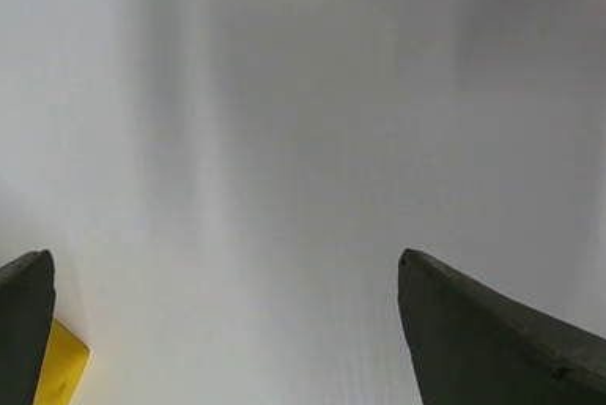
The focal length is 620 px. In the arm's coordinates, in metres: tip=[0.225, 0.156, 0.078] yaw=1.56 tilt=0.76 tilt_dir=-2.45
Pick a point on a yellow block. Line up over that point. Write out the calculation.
Yellow block: at (66, 356)
Spot straight below the gripper: (331, 190)
Gap right in the picture ≈ -0.126 m
Gap up in the picture ≈ -0.102 m
Picture right, in the arm's axes = (cos(yaw), sin(yaw)) = (cos(1.56), sin(1.56)) = (0.011, 1.000)
Picture up, in the arm's axes = (-sin(yaw), cos(yaw)) = (-1.000, 0.011)
Move = gap right × picture right + gap up × picture up = -0.126 × (0.011, 1.000) + (-0.102) × (-1.000, 0.011) = (0.101, -0.127) m
Target = tip + move = (0.225, 0.156) + (0.101, -0.127) = (0.326, 0.029) m
Length of the move = √(0.101² + (-0.127)²) = 0.162 m
Lined up before the move (within 0.02 m)? 0.162 ≥ 0.02, so no
